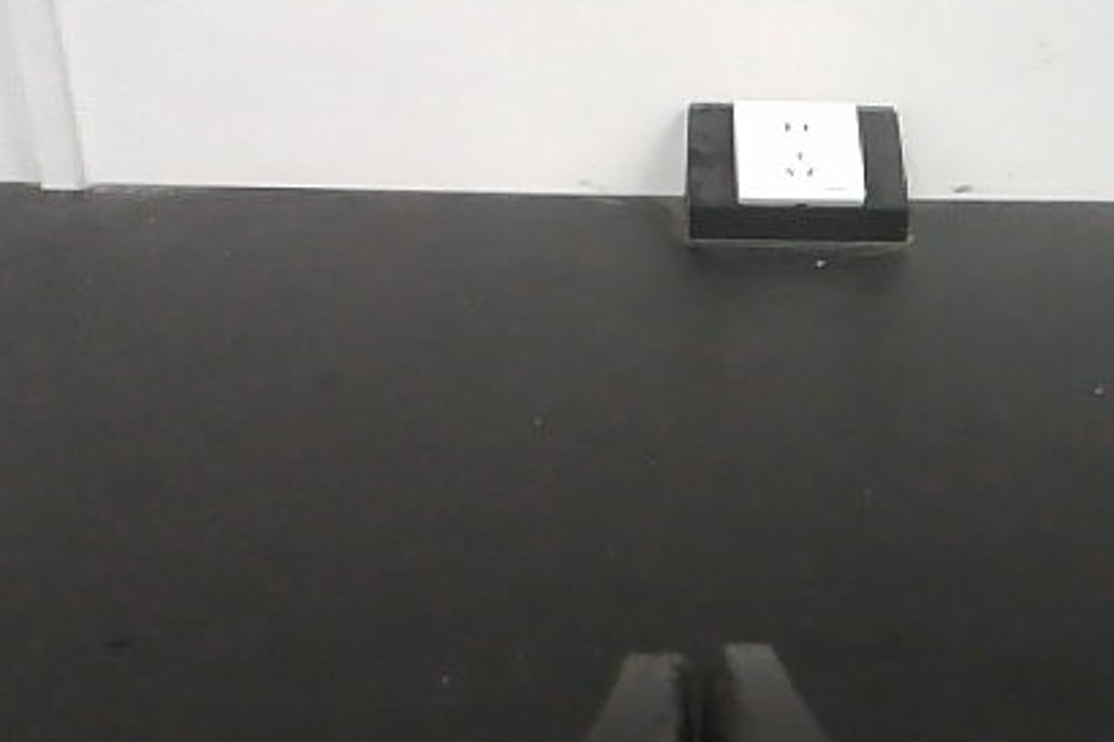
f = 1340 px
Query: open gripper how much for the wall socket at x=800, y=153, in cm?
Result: roughly 8.5 centimeters
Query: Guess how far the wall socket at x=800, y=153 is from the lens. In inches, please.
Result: roughly 34.9 inches
